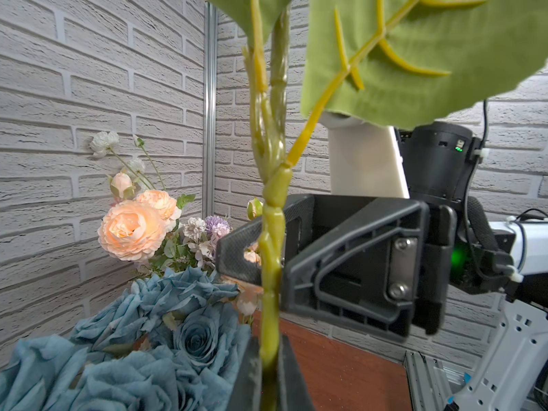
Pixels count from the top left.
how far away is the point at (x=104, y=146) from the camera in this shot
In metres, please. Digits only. 0.503
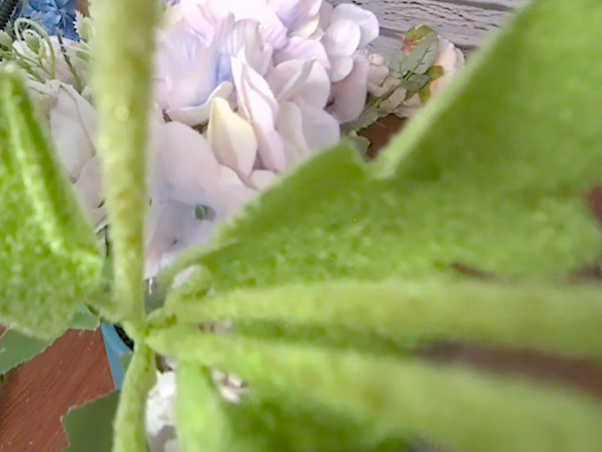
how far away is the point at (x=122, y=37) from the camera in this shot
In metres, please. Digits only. 0.059
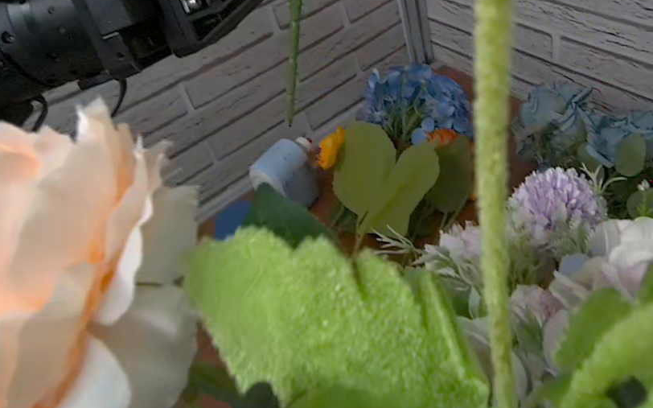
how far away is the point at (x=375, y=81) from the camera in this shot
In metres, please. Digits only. 0.728
